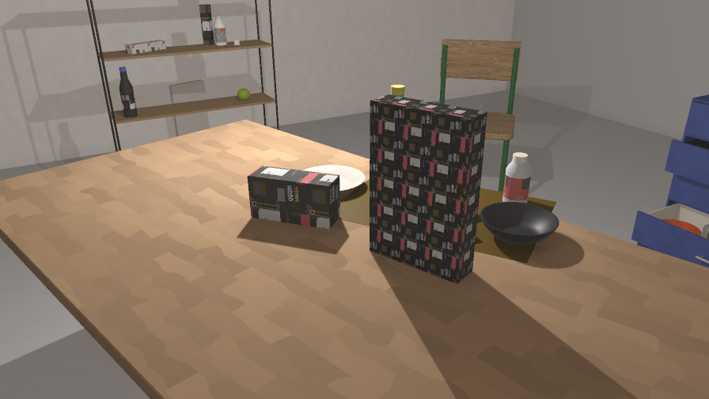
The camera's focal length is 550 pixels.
**What is the depth value of the box at x=294, y=196? I need it in mm. Roughly is fine. Leave out the unit.**
1080

**Looking at this photo, what's the depth of the surface at x=202, y=350? I need it in mm. Roughly is fine. Leave out the unit.**
759

**Using depth, how far is the surface at x=292, y=178 from the bottle at x=517, y=179? I need it in mm. Roughly is fine. Leave out the unit.**
468

**How far into the scene is the bottle at x=517, y=179, counting from the camera? I need it in mm. Roughly is fine. Leave out the unit.**
1148

**Distance from the box at x=294, y=196 to the bowl at x=519, y=222? I need it in mm. Roughly is fine. Leave out the unit.**
448

**Is the surface at x=127, y=385 or the bowl at x=519, y=222 the nearer one?**
bowl at x=519, y=222

